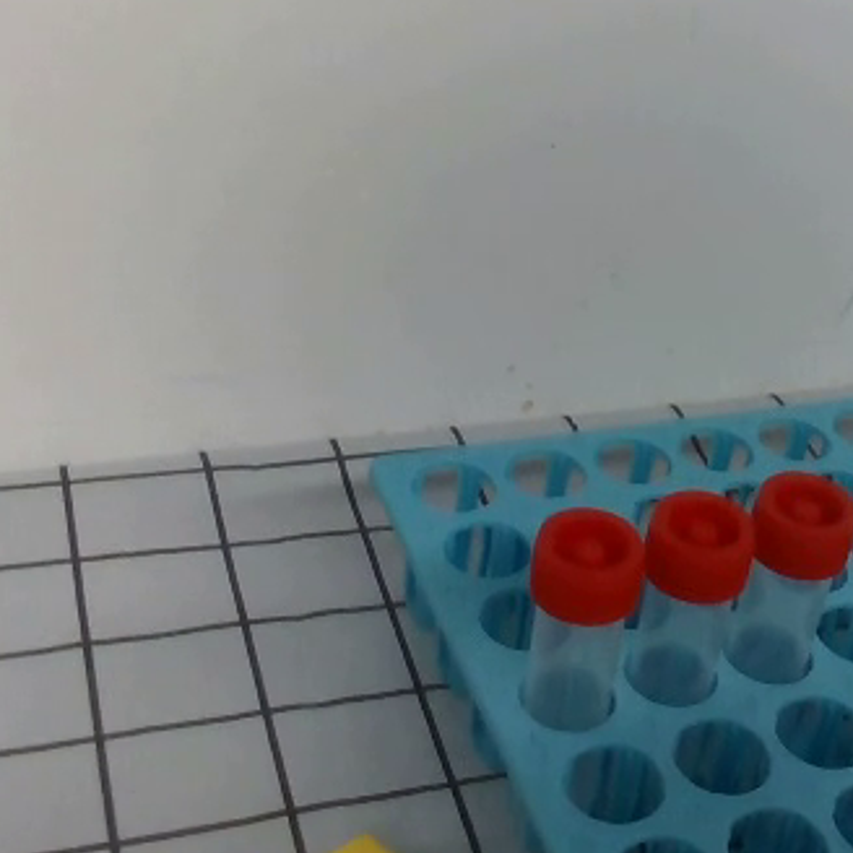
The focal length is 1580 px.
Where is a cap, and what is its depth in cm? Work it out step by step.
Pixel: (591, 555)
Opposite edges: (587, 508), (587, 625)
Size in pixels = 625 − 508 = 117 px
Real size ≈ 3.3 cm
Distance = focal length × real size / size in pixels = 1580 × 3.3 / 117 = 44.6 cm
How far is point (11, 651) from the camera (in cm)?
52.4
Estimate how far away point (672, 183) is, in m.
0.622
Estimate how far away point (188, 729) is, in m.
0.505
